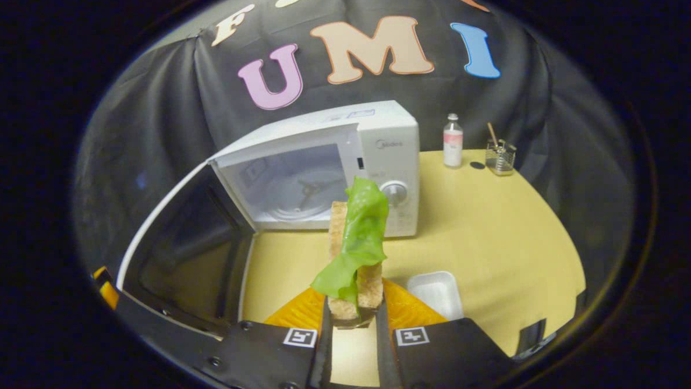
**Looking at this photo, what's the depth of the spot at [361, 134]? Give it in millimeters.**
231mm

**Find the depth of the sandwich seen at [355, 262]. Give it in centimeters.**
10.6cm

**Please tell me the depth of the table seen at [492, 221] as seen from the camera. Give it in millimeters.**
324mm

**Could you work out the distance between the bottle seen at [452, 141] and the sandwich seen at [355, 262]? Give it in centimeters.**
52.7cm

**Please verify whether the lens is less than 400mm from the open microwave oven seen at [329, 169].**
no

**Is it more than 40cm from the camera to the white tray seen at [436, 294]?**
no

